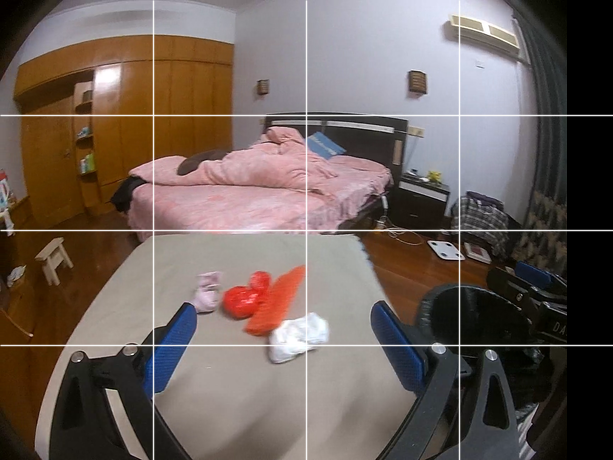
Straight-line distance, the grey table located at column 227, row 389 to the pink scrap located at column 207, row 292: 0.159 m.
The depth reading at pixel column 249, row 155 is 1.178 m.
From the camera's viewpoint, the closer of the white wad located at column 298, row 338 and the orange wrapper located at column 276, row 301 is the white wad.
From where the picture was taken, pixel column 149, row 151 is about 2.421 m away.
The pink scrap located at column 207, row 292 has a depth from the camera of 0.324 m.
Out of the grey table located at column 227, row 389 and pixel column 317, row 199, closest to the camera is the grey table located at column 227, row 389.
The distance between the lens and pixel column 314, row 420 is 0.175 m.
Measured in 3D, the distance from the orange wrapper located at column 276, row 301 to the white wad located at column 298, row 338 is 0.071 m.
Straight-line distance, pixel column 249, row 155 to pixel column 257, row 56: 2.696 m.
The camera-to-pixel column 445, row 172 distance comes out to 1.619 m.
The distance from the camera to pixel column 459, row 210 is 1.462 m.
